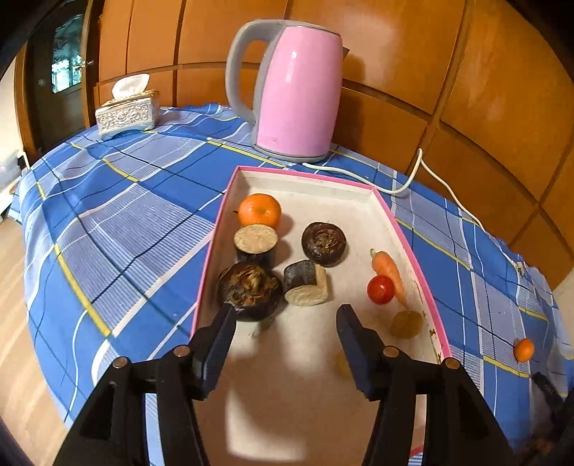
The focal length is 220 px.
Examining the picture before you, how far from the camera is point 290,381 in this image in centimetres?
13.1

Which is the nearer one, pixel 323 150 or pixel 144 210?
pixel 144 210

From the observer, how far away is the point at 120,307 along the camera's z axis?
140 millimetres

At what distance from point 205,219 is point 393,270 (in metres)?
0.201

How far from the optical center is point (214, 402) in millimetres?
112

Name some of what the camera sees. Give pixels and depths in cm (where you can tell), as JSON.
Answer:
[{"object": "cherry tomato", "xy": [380, 289], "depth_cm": 17.4}, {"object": "silver tissue box", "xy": [127, 113], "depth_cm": 36.4}, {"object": "small carrot", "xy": [389, 271], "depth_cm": 19.2}, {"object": "tangerine", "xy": [524, 350]}, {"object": "shallow pink-rimmed box", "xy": [358, 221], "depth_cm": 26.4}, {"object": "pink electric kettle", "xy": [298, 93], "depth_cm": 26.4}]

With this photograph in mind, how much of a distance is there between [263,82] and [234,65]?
0.054 m

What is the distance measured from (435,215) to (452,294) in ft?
0.612

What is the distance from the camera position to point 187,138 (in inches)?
14.75

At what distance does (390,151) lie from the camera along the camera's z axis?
428 millimetres

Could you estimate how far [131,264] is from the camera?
0.555ft

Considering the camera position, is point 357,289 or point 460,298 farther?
point 460,298

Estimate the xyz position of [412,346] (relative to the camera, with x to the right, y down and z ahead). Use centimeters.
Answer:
(11.3, 8.6, 15.8)

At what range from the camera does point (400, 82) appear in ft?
1.031

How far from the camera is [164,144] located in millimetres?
357

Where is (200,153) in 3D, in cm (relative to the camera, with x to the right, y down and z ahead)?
(-14.6, -16.5, 33.4)

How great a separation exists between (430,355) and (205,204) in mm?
282

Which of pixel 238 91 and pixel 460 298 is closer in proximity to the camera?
pixel 460 298
